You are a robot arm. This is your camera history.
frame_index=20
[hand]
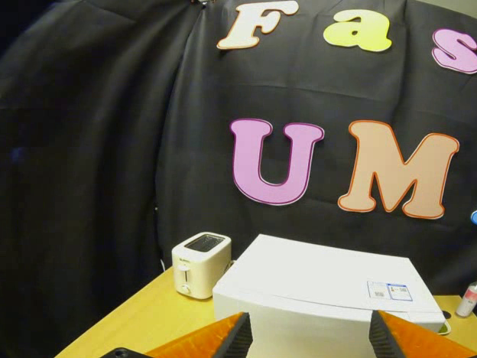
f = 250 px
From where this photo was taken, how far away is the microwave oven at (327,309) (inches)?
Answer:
about 11.9 inches
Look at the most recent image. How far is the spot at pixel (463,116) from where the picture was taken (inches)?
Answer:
about 19.0 inches
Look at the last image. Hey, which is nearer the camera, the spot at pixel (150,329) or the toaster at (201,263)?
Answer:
the spot at pixel (150,329)
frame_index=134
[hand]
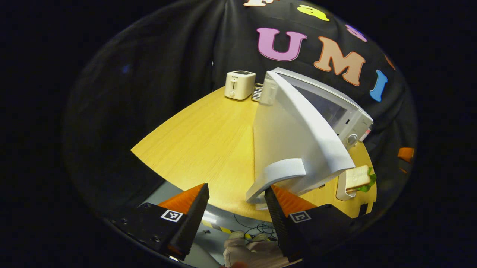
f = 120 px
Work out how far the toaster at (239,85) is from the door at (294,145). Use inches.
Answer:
about 20.7 inches
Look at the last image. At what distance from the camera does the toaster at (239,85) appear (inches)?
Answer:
about 21.7 inches
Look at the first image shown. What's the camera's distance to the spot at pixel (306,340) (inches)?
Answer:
about 12.1 inches
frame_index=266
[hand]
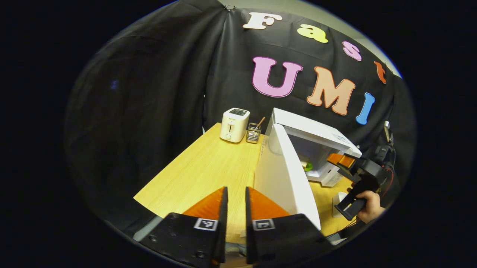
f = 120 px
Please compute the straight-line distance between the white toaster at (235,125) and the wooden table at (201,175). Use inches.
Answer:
about 12.9 inches
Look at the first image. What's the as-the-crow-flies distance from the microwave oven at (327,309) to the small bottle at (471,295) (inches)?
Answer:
about 22.3 inches
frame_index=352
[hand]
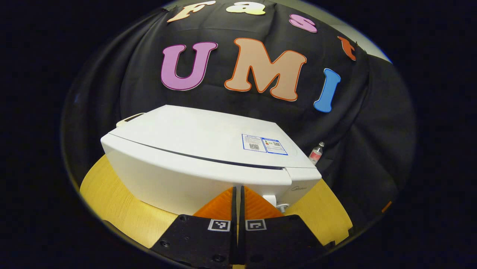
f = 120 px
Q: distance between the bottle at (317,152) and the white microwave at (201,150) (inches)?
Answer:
about 21.6 inches
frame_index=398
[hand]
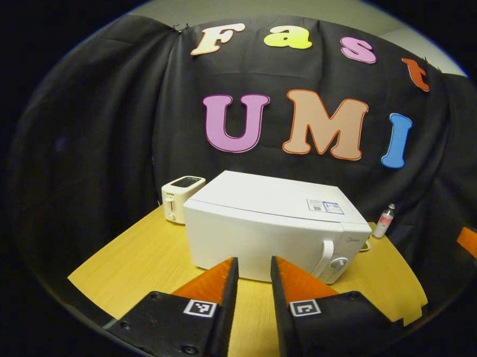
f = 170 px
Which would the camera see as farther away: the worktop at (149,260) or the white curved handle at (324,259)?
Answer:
the worktop
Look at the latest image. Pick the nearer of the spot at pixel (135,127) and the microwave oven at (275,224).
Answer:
the microwave oven at (275,224)
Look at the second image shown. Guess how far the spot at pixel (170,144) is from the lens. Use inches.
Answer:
about 13.3 inches
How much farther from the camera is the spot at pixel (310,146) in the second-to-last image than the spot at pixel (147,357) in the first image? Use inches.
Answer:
21.3 inches
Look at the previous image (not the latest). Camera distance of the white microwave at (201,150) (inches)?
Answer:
about 6.5 inches
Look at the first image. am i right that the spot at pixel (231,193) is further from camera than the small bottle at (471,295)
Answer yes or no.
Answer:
yes
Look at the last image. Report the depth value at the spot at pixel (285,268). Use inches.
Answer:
about 4.6 inches
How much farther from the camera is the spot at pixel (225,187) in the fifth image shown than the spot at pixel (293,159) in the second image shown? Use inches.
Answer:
12.3 inches
